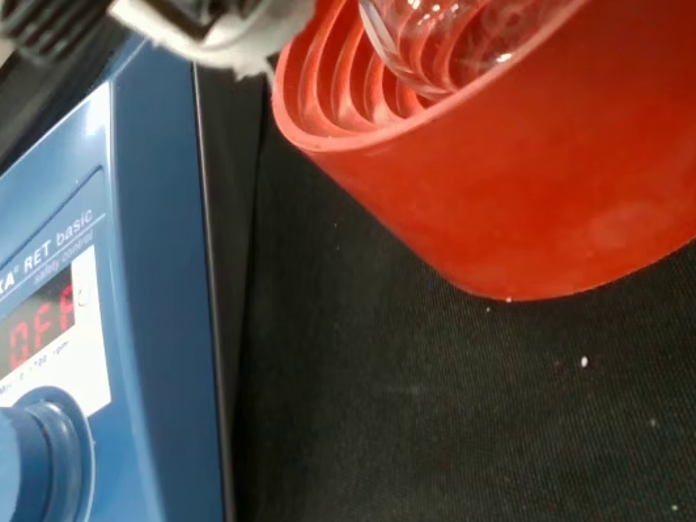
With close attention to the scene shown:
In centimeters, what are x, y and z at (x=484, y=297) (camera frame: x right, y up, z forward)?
(2.7, -0.7, 15.9)

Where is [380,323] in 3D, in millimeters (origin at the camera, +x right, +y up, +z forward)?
(7, -14, 176)

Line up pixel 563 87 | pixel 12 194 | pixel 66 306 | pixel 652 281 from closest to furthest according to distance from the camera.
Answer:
1. pixel 563 87
2. pixel 652 281
3. pixel 66 306
4. pixel 12 194

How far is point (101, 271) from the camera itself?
0.175 m

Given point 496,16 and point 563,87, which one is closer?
point 563,87

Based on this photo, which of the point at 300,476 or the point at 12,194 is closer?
the point at 300,476

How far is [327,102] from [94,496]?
0.091 m

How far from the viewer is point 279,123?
15.5 centimetres

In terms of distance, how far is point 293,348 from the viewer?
7.58 inches

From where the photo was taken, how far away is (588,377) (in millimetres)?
132

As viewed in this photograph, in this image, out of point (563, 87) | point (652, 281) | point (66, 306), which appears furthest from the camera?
point (66, 306)

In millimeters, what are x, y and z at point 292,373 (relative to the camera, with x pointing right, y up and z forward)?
(-13, -27, 187)

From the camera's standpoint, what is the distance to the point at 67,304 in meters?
0.180

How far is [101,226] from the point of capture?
0.180m

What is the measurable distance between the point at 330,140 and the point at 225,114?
115 mm

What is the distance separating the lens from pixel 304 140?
14.4 cm

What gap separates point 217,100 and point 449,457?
14.3cm

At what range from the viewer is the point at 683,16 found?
0.114m

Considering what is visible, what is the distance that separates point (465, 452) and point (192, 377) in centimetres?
6.0

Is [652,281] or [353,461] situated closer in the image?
[652,281]

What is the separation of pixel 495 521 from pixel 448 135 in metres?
0.062

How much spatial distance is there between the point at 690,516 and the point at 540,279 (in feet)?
0.159

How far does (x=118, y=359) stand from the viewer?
6.38 inches
